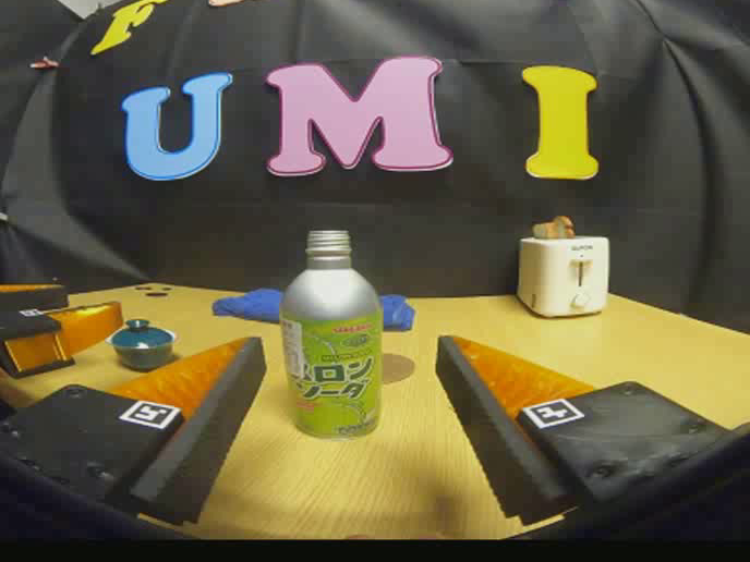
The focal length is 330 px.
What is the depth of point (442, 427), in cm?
20.7
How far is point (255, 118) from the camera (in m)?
0.634
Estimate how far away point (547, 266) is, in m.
0.463
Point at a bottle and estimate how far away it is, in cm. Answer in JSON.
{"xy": [330, 334], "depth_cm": 18.2}
